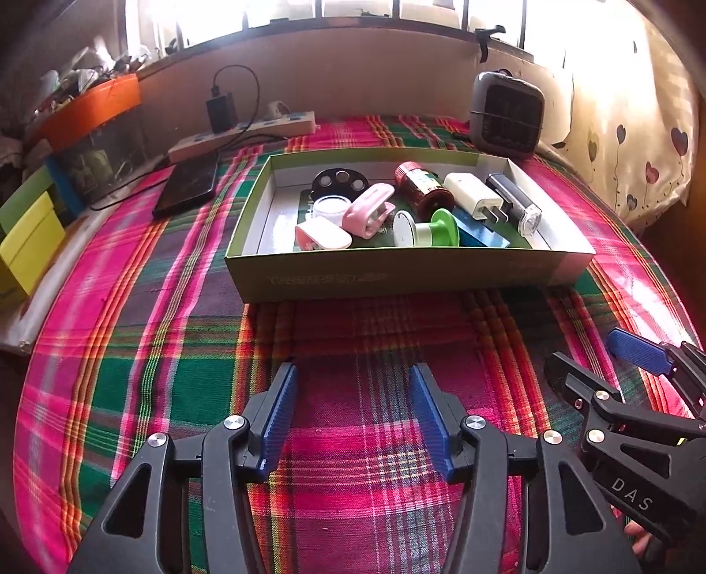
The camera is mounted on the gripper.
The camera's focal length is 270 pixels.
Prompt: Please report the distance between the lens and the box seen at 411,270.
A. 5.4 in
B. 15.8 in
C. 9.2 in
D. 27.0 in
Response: A

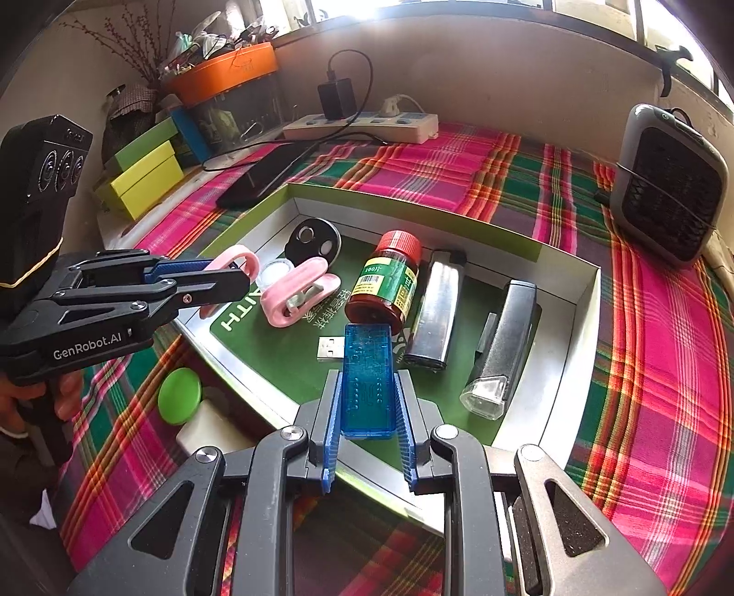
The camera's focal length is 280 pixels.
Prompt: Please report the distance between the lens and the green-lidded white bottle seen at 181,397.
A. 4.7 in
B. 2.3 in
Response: A

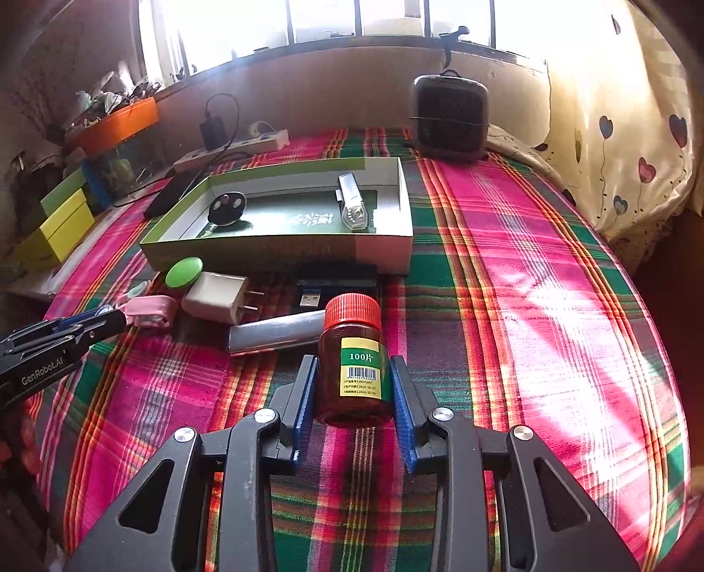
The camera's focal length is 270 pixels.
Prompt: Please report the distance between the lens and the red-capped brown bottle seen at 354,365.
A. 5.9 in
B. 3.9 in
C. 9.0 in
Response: B

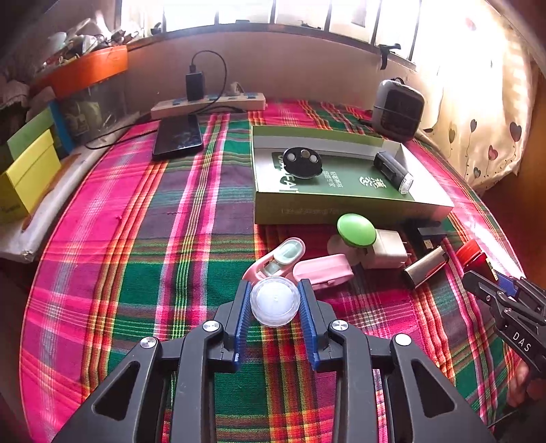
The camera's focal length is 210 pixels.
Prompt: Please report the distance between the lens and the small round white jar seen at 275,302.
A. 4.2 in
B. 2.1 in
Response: A

